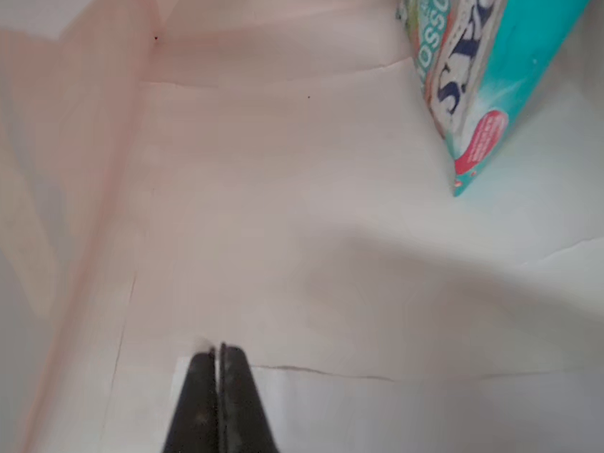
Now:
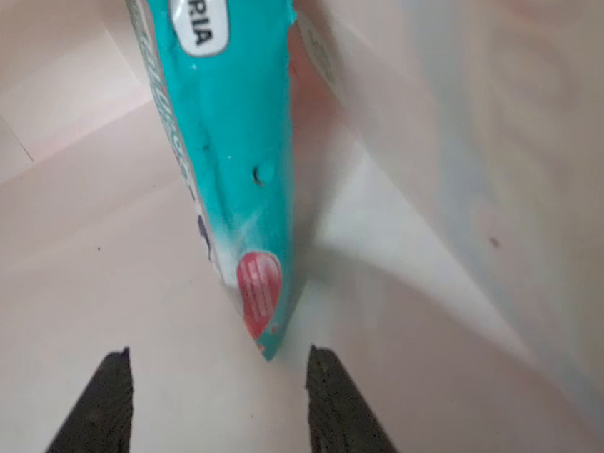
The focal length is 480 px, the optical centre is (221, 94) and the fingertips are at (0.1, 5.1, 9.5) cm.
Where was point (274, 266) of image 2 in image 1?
[501, 127]
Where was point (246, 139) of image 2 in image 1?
[543, 32]
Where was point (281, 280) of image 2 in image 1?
[497, 141]
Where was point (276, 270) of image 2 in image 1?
[500, 131]
